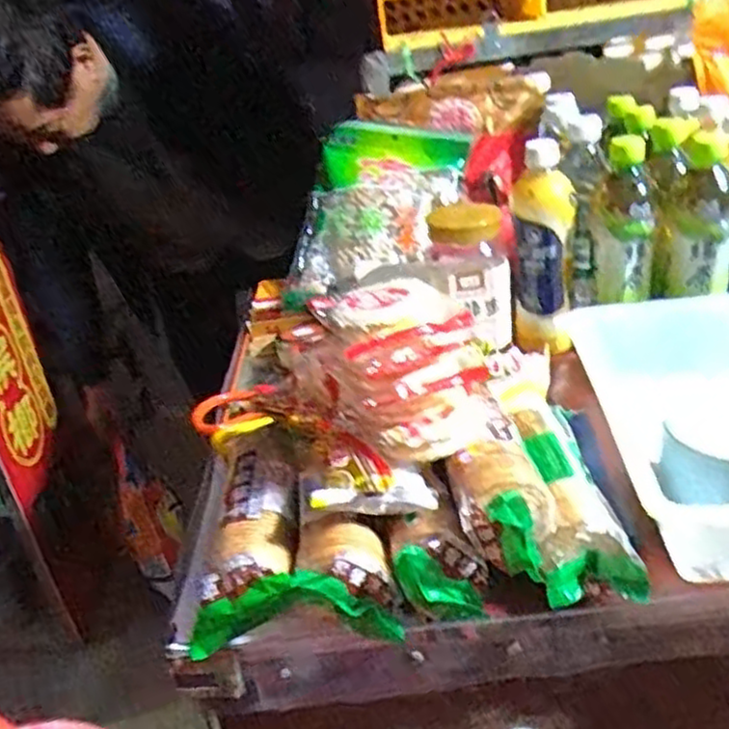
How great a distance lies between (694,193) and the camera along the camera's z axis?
725mm

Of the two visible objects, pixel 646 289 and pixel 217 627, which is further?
pixel 646 289

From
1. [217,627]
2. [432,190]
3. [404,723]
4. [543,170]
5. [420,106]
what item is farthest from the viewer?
[420,106]

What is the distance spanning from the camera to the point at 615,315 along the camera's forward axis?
0.773 meters

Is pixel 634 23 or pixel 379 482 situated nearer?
pixel 379 482

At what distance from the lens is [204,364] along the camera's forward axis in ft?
4.444

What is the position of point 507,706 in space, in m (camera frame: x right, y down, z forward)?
(0.104, 0.249, 0.548)

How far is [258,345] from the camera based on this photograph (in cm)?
93.4

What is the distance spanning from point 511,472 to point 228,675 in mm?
234

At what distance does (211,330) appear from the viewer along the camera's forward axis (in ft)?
4.217

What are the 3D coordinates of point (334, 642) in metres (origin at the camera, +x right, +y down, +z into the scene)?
(-0.020, 0.185, 0.501)

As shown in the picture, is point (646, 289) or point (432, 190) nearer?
point (646, 289)

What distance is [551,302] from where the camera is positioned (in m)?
0.788

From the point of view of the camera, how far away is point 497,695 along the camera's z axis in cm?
54.4

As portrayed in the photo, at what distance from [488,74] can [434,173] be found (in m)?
0.193

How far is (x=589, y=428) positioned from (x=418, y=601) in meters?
0.272

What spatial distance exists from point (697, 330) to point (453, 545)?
421mm

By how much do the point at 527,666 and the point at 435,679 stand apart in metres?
0.064

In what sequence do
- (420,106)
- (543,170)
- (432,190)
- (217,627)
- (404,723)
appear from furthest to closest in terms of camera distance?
1. (420,106)
2. (432,190)
3. (543,170)
4. (404,723)
5. (217,627)

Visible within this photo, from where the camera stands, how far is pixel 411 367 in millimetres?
494

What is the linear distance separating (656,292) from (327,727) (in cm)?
52.1

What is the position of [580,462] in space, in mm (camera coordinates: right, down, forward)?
(157, 71, 544)

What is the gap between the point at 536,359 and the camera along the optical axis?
0.651 m
